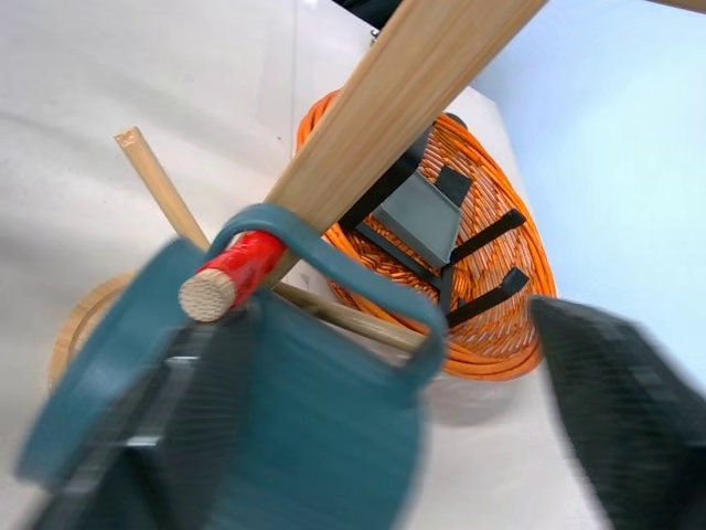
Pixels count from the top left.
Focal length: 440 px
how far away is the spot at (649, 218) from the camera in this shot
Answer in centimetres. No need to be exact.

roughly 50 centimetres

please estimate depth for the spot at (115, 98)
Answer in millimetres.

roughly 274 millimetres

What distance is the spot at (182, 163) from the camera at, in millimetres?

roughly 274 millimetres

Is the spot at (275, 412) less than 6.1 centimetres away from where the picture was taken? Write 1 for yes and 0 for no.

0

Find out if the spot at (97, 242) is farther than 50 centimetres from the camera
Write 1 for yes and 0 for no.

0

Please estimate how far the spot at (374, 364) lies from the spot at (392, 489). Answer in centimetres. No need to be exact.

roughly 3 centimetres

